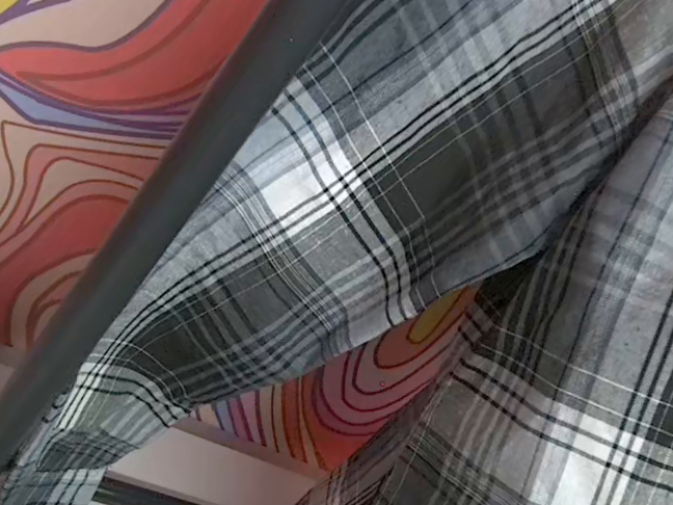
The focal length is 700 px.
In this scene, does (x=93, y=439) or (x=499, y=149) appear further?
(x=93, y=439)

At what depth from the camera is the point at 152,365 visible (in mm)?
374

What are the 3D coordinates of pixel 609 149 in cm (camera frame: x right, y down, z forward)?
(12.0, -4.1, 31.1)

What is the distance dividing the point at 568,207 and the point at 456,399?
0.325ft

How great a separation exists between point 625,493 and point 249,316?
198 mm

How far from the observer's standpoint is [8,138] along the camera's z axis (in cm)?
51.3

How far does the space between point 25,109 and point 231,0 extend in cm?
15.9

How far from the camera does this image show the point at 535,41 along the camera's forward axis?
31.9cm

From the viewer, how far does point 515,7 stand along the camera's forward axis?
31.6 centimetres

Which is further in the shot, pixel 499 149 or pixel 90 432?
pixel 90 432

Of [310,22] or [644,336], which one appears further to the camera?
[644,336]

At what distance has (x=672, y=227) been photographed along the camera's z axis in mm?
293

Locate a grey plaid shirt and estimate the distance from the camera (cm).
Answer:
(594,392), 29.4 cm

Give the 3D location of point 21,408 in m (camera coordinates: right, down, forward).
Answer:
(-0.147, 0.070, 0.324)

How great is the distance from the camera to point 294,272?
35.4cm

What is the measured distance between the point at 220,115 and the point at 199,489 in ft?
1.399

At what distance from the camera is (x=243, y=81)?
0.847 feet

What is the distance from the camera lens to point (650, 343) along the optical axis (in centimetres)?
29.1
